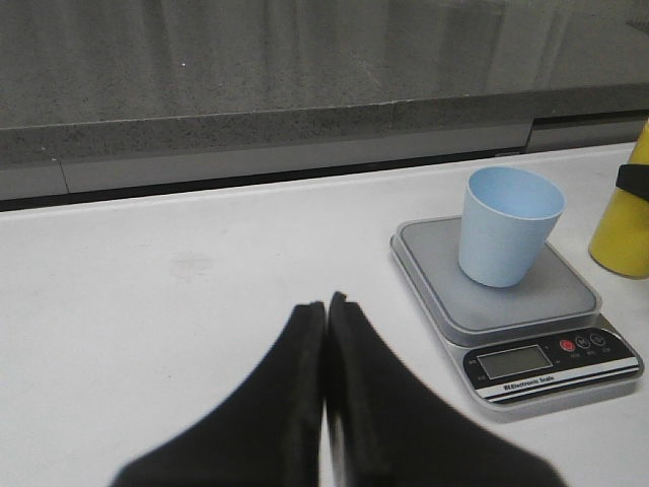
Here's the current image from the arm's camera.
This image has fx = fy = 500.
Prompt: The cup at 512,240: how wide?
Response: 6.5 cm.

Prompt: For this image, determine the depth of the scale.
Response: 40.0 cm.

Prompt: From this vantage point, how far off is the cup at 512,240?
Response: 38.1 cm.

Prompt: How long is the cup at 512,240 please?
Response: 10.1 cm.

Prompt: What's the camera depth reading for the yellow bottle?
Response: 48.7 cm.

